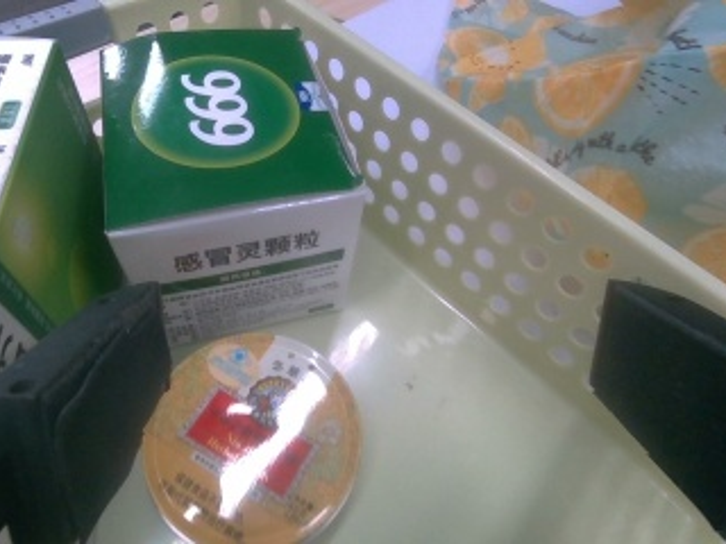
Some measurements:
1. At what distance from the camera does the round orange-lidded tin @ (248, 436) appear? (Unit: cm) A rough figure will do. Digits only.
15
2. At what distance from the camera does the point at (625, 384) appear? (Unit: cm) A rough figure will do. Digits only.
8
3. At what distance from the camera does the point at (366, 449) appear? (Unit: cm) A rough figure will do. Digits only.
18
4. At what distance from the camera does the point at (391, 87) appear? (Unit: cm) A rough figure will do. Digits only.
18
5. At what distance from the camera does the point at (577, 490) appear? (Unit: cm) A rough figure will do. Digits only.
18
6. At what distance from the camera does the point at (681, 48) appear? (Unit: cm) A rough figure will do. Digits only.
15
